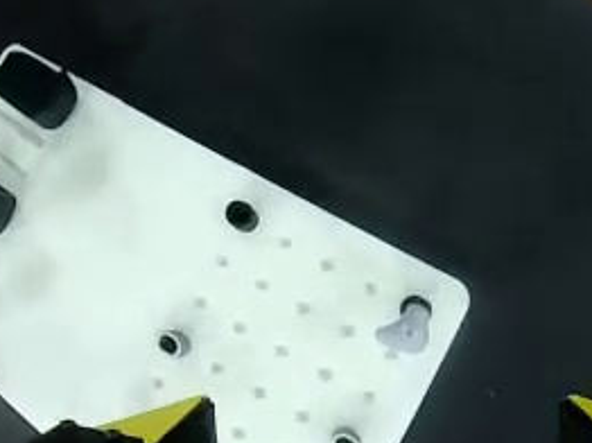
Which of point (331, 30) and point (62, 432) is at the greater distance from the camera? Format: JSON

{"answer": "point (331, 30)"}

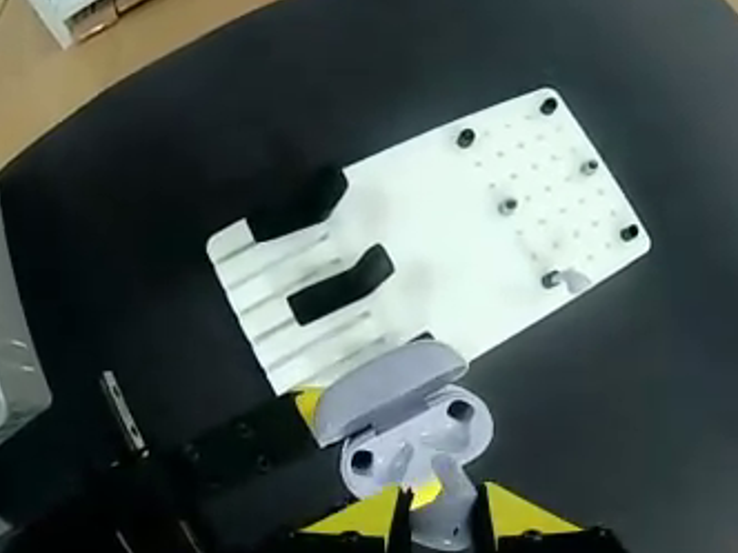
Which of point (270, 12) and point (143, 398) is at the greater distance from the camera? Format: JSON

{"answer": "point (270, 12)"}

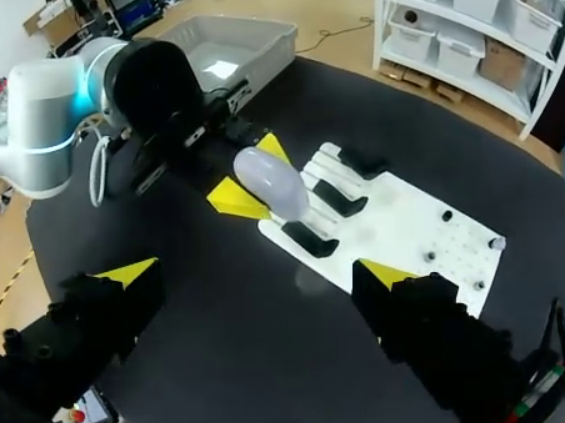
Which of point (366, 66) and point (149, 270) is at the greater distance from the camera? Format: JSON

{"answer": "point (366, 66)"}

